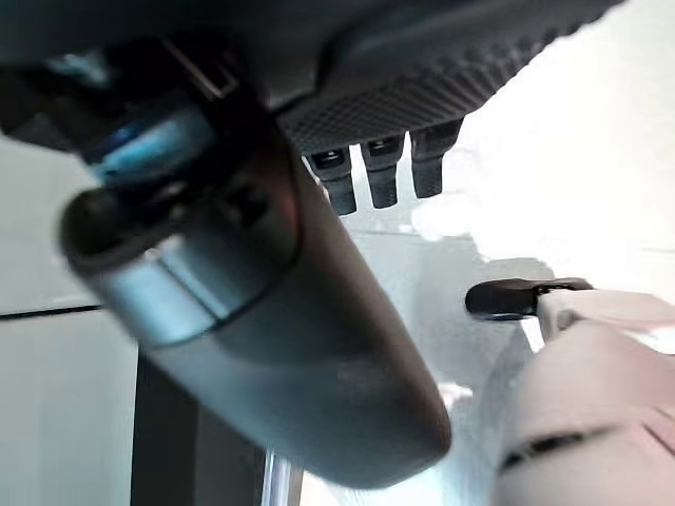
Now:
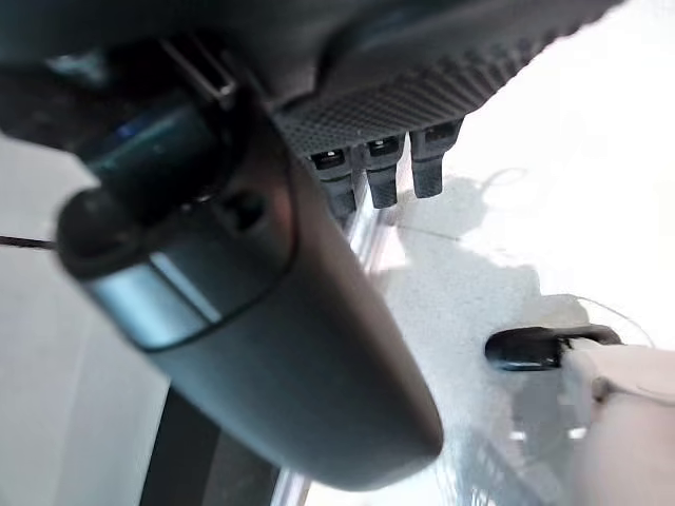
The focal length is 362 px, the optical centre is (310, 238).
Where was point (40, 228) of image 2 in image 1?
hidden
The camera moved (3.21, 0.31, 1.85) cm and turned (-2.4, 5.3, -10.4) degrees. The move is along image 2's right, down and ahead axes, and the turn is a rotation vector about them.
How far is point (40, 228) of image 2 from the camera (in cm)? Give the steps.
Match in image 1: hidden, so can't triangulate
Estimated depth ≈ 51.0 cm
